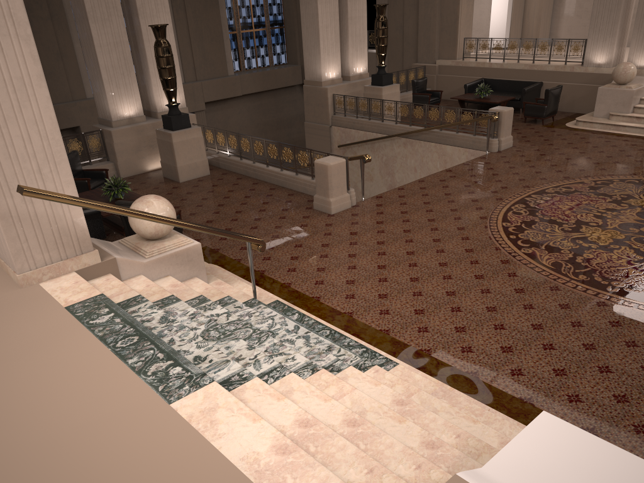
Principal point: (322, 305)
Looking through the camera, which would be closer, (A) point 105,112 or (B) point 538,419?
(B) point 538,419

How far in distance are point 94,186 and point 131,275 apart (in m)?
5.27

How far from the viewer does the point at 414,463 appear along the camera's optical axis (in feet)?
10.6

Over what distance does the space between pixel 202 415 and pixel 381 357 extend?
7.29 feet

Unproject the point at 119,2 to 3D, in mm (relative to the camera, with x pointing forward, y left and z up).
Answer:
(10663, 3903, 5817)

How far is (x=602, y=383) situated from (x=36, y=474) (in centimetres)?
441

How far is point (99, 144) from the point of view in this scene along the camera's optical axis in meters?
11.4

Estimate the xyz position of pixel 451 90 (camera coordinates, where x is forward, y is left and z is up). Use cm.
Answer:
(1697, -396, 656)

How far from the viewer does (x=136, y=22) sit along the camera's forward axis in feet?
36.6

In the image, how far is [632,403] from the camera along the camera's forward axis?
15.1 ft

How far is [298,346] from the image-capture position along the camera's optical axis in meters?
4.82

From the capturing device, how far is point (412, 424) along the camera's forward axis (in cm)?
370

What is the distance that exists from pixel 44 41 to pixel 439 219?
44.9 ft

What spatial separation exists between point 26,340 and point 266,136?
64.1 feet

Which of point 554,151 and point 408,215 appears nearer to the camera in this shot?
point 408,215

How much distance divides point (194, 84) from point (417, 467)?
60.8 ft

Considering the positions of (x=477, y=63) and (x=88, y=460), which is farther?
(x=477, y=63)

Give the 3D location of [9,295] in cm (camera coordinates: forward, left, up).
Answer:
(486, 274, 8)

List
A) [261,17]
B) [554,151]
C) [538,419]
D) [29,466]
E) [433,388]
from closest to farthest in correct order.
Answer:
[29,466]
[538,419]
[433,388]
[554,151]
[261,17]

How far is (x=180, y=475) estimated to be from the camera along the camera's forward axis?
290 cm

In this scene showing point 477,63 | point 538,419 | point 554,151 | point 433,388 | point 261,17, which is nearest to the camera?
point 538,419

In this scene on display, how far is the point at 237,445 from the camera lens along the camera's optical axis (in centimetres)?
307

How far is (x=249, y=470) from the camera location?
9.53 feet
